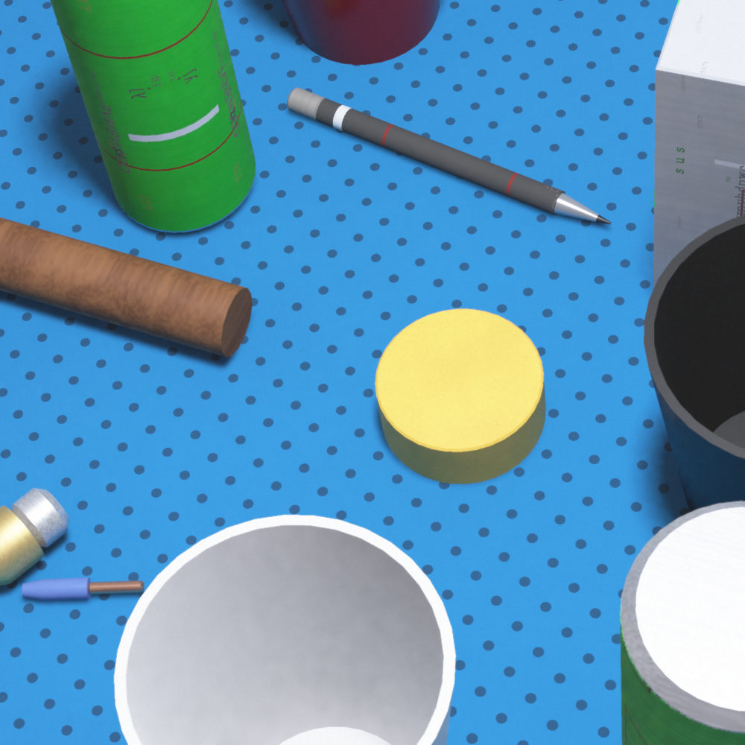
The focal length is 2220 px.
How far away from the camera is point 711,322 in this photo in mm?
695

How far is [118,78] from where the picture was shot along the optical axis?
28.63 inches

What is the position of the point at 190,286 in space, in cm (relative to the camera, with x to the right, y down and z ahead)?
(-6.2, -2.9, 75.9)

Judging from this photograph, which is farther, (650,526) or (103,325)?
(103,325)

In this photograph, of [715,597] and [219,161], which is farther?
[219,161]

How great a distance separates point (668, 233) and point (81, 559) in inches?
8.71

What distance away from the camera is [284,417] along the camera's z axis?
75.7 centimetres

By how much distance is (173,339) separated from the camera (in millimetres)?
766

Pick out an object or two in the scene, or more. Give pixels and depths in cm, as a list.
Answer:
- cylinder (461,395): 72.8 cm
- plug (28,532): 72.1 cm

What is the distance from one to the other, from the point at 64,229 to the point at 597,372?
0.20m

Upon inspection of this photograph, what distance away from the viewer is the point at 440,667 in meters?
0.59

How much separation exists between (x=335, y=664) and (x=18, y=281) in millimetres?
201

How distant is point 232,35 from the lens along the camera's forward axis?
85.2cm

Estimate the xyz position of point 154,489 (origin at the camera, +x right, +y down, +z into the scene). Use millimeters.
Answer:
(-73, 39, 747)

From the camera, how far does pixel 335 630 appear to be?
25.45 inches

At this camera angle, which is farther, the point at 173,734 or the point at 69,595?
the point at 69,595

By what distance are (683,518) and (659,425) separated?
0.16m

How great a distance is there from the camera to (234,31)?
853mm
